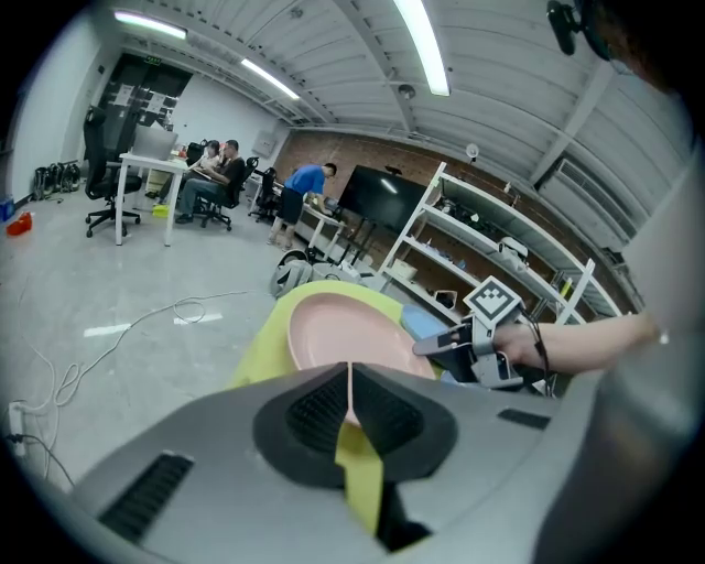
Prompt: What's the camera's distance to the surface at (306, 304)?
Response: About 0.26 meters

Prompt: Am I right that the surface at (364, 164) is closer to the camera than the surface at (271, 360), or not? Return a boolean.
Response: False

Prompt: Depth estimate for the surface at (229, 173), please.
Response: About 1.69 meters

Prompt: Where along the depth axis is the surface at (257, 216), counting from the camera?
Response: About 3.32 meters

Prompt: Kindly provide the distance between the surface at (364, 164) and the surface at (353, 192).
Response: About 0.90 meters

Prompt: Say the depth of the surface at (227, 162).
Response: About 1.81 meters

